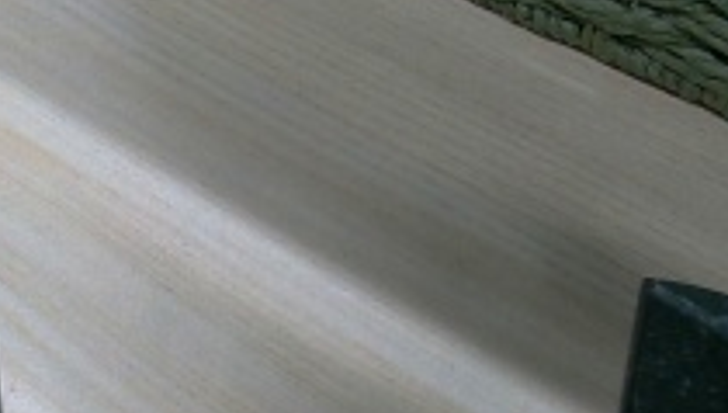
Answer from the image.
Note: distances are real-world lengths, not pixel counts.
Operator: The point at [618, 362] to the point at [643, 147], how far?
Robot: I get 41 millimeters.
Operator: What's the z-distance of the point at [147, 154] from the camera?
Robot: 154 millimeters, roughly.
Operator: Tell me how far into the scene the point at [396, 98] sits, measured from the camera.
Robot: It's roughly 157 millimeters from the lens.
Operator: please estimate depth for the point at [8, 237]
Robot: 149 millimeters.
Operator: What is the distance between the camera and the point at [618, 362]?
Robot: Maybe 143 millimeters.
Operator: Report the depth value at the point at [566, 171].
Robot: 153 millimeters or so.
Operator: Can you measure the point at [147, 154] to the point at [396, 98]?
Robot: Close to 52 millimeters.
